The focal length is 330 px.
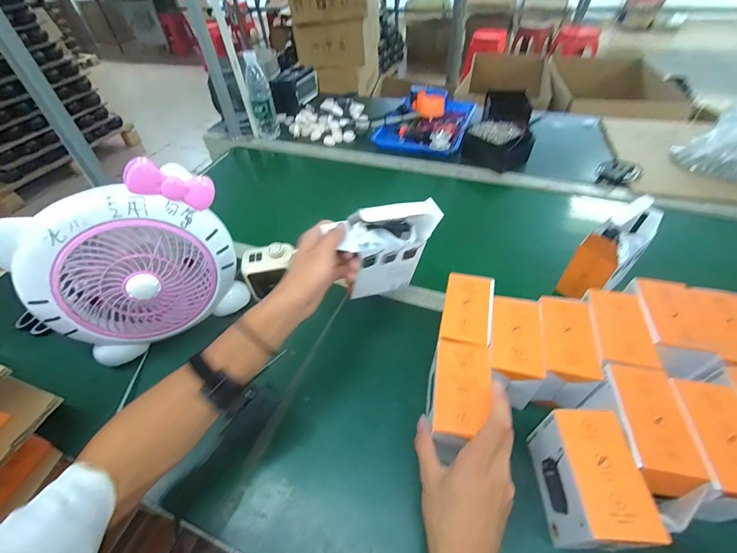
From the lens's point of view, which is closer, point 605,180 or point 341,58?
point 605,180

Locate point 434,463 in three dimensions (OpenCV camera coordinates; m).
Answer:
(0.067, 0.190, 0.340)

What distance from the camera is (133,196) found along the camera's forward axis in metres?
0.42

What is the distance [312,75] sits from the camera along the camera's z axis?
1.23 metres

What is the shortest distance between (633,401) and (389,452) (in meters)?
0.28

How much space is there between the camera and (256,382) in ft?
1.66

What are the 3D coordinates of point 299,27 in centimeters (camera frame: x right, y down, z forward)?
(-32.1, -115.3, 154.6)

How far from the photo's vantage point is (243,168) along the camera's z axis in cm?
112.3

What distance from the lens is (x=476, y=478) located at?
30.5 cm

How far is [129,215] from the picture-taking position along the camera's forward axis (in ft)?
1.41

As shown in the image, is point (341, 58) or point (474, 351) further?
point (341, 58)

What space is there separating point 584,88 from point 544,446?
6.115 feet

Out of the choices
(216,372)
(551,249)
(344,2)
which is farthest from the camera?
(344,2)

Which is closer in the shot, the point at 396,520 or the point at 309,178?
the point at 396,520

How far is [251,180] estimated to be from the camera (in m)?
1.12

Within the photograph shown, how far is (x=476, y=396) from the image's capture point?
0.37 metres

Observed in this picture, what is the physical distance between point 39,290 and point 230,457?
1.055ft

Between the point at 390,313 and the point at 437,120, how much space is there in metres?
0.73

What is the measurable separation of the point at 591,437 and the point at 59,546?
465 mm

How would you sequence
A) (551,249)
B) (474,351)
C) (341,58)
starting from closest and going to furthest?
(474,351), (551,249), (341,58)

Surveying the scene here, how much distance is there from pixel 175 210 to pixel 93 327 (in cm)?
20.8

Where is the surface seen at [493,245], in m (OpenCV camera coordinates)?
(0.307, -0.075, 0.818)

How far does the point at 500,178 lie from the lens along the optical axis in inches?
33.63
